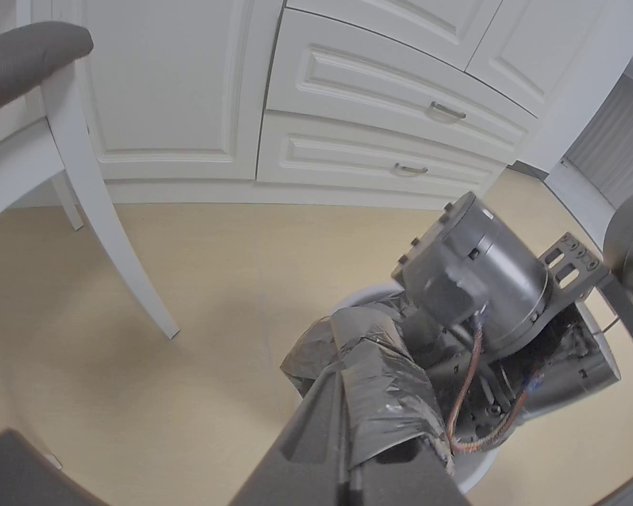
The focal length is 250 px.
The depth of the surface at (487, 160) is 63.1 centimeters.
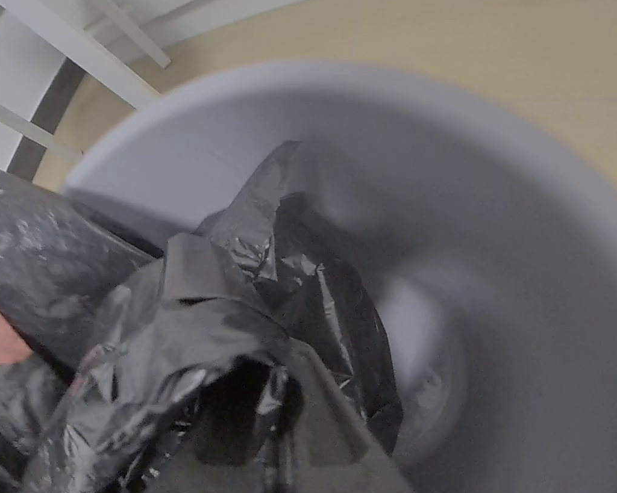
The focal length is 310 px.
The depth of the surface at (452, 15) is 32.0 centimeters.
